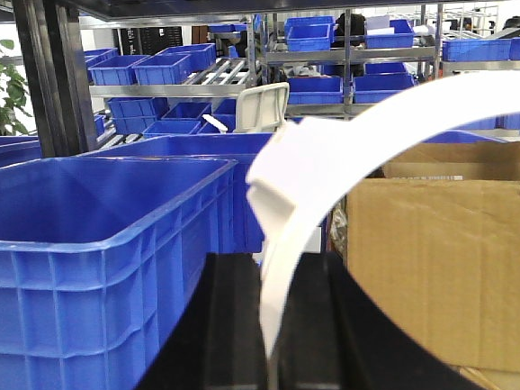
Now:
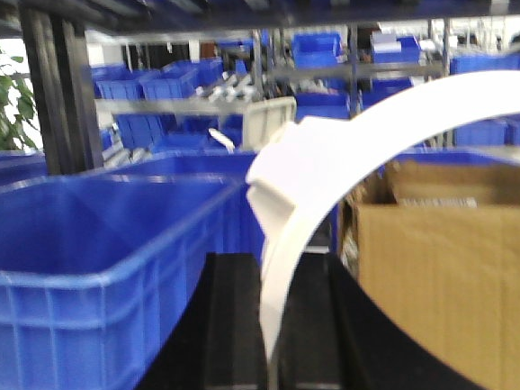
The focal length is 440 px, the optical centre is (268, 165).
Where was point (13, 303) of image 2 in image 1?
[17, 268]
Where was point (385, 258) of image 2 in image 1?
[372, 227]
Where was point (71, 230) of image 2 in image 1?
[68, 209]
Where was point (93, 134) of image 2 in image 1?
[86, 118]
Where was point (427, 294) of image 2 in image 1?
[412, 261]
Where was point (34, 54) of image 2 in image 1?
[27, 38]
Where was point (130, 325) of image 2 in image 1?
[129, 290]
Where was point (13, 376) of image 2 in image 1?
[17, 337]
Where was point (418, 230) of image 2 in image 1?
[404, 199]
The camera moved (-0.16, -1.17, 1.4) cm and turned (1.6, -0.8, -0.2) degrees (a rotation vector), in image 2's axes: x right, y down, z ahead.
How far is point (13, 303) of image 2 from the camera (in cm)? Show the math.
Same point in image 1: (17, 268)
Lens distortion: small
Without the rotation = (17, 268) rotated by (-1.6, 0.8, 0.2) degrees = (23, 279)
Parallax in y = 279 - 303 = -24 px
Pixels from centre = 279 - 165 = 114 px
Depth = (focal length * move down - pixels from centre * move ahead) / parallax = (440 * (-1.17) - 114 * 1.4) / (-24) = (-514.8 - 159.6) / (-24) = -674.4 / (-24) = 28.1 cm
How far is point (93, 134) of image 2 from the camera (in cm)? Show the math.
Same point in image 1: (86, 118)
Lens distortion: small
Without the rotation = (86, 118) rotated by (-1.6, 0.8, 0.2) degrees = (94, 130)
Parallax in y = 130 - 134 = -4 px, too small to triangulate
Depth ≈ 98.2 cm
